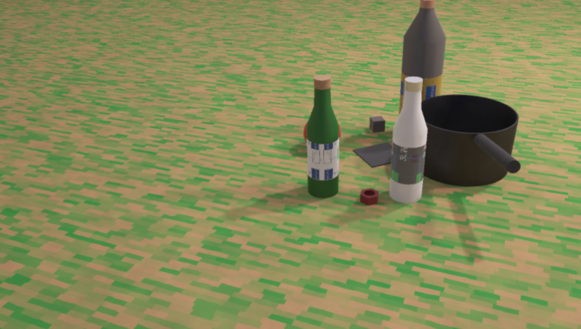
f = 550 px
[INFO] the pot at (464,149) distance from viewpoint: 1040 mm
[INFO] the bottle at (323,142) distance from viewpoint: 1003 mm
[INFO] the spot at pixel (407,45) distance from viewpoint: 1165 mm
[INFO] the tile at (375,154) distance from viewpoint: 1205 mm
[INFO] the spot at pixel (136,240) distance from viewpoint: 958 mm
